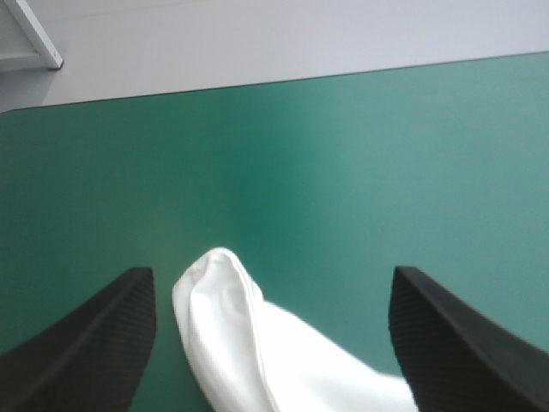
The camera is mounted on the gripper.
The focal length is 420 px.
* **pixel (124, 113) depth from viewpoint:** 394 millimeters.
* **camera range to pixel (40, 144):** 385 millimeters.
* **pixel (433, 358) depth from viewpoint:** 93 millimeters.
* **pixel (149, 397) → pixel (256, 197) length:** 144 millimeters.
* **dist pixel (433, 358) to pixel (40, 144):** 386 millimeters.
